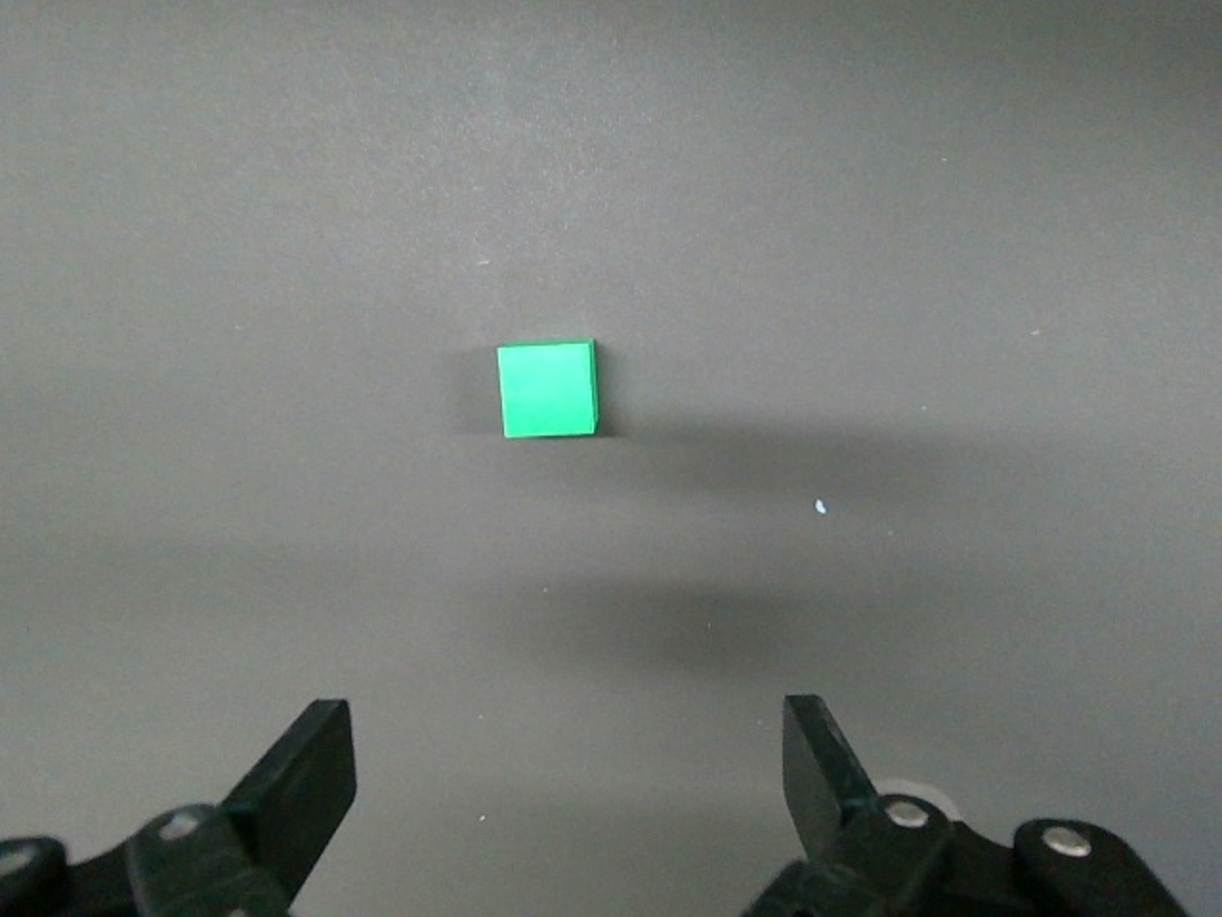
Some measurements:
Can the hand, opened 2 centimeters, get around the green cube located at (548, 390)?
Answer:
No
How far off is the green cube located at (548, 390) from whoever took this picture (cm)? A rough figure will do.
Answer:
29 centimeters
